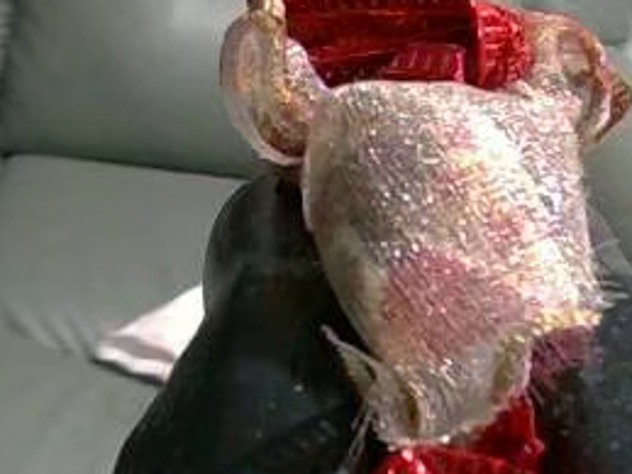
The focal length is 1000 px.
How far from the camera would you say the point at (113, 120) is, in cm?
About 89.4 cm.
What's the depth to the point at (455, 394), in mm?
About 60 mm.
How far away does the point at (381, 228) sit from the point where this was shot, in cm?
About 6.3 cm.
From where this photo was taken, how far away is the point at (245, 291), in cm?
About 6.8 cm.
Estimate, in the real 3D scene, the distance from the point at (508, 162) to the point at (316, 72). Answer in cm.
About 2.0 cm.
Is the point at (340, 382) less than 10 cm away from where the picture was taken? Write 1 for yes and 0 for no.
1
